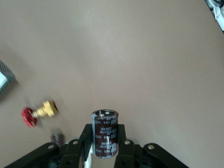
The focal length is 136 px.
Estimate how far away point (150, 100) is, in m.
0.343
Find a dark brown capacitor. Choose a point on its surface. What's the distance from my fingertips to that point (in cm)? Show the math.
Where the fingertips would meet: at (104, 136), depth: about 16.4 cm
Dark brown capacitor: at (104, 133), depth: about 13.8 cm
Forward = object depth - fingertip depth = 13.8 - 16.4 = -2.6 cm
Right of the fingertips: about 0.2 cm
Down from the fingertips: about -1.3 cm
Straight-line distance = sqrt(forward^2 + right^2 + down^2) = sqrt((-2.6)^2 + 0.2^2 + (-1.3)^2) = 2.9 cm
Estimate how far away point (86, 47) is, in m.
0.347
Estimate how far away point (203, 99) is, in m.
0.334
